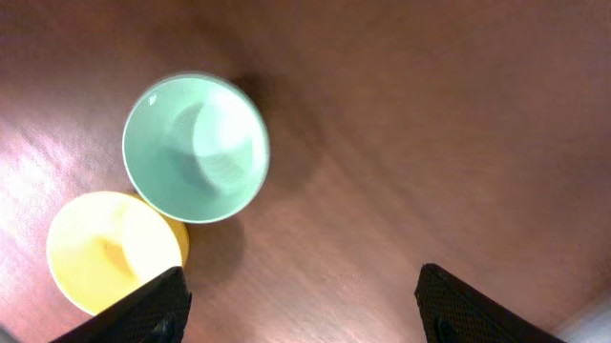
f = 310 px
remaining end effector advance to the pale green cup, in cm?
~21.5 cm
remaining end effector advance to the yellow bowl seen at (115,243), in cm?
~18.5 cm
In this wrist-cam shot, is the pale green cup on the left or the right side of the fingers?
Left
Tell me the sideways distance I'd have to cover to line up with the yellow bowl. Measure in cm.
Left: 19.8 cm
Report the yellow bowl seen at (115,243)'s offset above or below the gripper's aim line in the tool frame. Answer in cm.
Down: 13.6 cm
